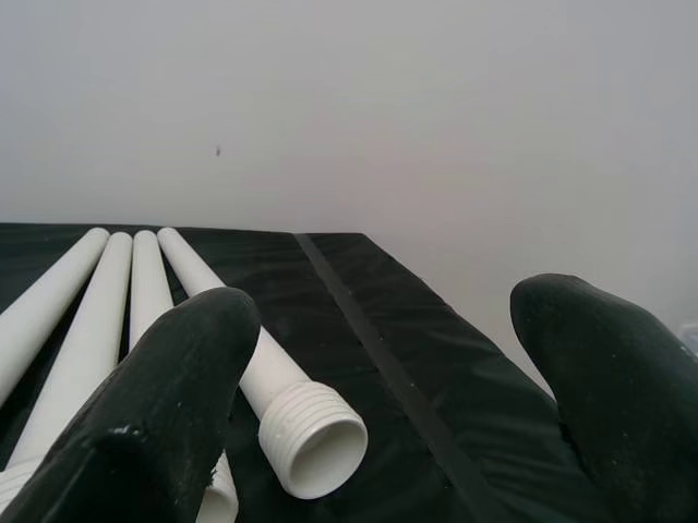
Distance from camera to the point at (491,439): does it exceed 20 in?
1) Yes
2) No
2
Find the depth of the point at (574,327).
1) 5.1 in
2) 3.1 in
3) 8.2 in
2
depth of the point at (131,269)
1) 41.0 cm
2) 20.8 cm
1
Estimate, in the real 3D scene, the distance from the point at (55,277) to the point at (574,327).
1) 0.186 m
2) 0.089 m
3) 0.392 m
3
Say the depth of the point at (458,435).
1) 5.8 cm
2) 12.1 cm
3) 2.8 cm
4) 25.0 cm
4
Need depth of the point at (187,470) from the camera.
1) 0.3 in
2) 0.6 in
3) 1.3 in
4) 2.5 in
4
